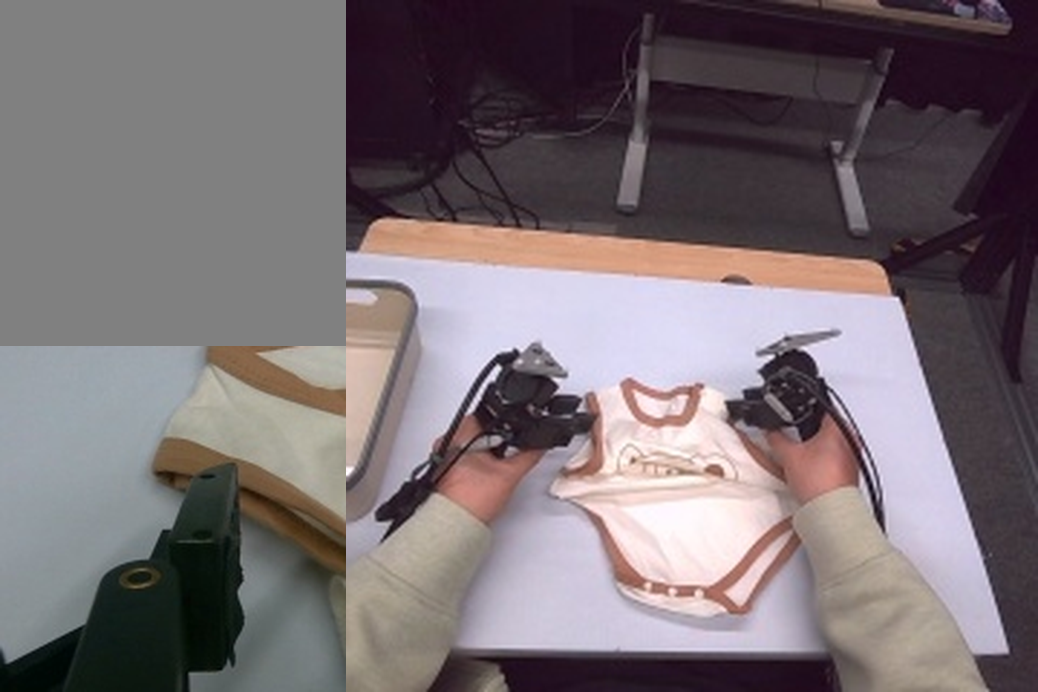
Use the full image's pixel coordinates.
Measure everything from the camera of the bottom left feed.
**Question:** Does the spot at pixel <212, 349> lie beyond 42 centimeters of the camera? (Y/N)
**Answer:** N.

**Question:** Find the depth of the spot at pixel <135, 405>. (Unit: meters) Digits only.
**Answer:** 0.167

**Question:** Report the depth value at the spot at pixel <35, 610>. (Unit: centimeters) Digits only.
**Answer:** 13.8

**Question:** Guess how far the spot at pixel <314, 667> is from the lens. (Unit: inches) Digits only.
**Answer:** 4.9

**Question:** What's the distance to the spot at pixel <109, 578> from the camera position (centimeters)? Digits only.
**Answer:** 7.8

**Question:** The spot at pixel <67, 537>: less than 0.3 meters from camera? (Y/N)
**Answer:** Y.

